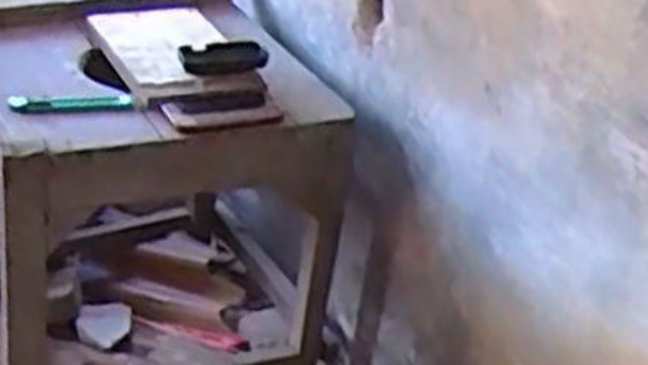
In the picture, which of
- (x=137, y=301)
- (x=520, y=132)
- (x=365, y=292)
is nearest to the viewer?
(x=520, y=132)

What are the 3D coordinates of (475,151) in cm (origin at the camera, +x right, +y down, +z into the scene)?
(16.5, -3.4, 116.8)

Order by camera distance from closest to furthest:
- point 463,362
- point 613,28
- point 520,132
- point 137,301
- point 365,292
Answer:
point 613,28
point 520,132
point 463,362
point 365,292
point 137,301

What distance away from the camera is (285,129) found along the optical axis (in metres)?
1.26

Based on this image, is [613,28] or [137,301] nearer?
[613,28]

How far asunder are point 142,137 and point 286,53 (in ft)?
0.95

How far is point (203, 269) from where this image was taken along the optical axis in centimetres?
175.7

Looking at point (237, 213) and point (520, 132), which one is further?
point (237, 213)

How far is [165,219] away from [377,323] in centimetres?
43.1

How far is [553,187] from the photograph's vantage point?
1080 millimetres

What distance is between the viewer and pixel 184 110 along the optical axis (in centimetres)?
130.4

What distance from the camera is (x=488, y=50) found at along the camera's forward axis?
112.8 centimetres

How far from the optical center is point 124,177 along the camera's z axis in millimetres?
1210

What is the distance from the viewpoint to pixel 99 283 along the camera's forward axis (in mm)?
1708

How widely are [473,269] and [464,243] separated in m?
0.03

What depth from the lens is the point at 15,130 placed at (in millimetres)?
1224

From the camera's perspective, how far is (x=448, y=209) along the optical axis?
4.072ft

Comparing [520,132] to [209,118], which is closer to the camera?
[520,132]

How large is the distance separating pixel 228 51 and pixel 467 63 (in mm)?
320

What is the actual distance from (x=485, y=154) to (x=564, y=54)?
0.17m

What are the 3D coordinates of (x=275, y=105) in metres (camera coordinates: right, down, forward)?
(-0.063, -0.099, 1.364)

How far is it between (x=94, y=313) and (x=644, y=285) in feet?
3.03

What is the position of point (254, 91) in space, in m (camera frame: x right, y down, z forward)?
(-0.089, -0.117, 1.353)
